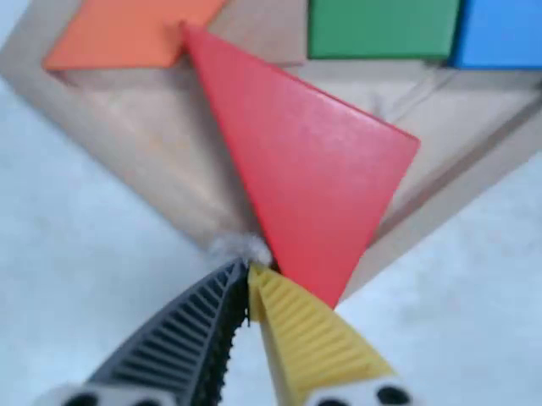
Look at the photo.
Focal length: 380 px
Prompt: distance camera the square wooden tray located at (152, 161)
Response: Approx. 111 millimetres.

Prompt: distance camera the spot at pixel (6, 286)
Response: Approx. 133 millimetres.

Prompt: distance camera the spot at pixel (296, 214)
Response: Approx. 107 millimetres.

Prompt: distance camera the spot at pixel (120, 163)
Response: Approx. 108 millimetres.

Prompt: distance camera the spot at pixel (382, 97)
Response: Approx. 104 millimetres.

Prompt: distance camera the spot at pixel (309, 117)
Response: Approx. 96 millimetres.

